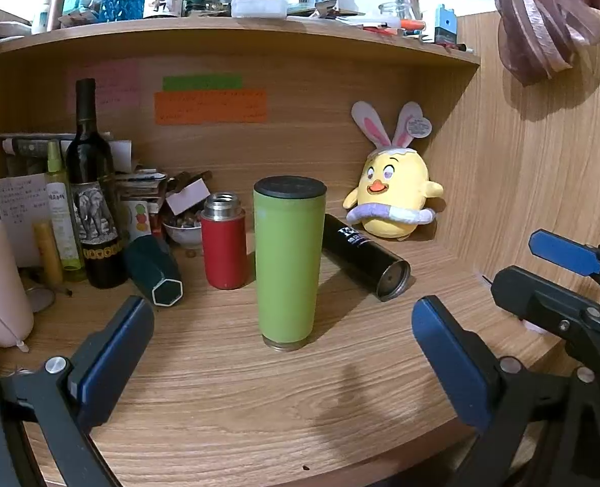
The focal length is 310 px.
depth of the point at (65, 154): 13.1 inches
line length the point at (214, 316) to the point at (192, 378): 4.1 inches
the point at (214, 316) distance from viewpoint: 14.8 inches
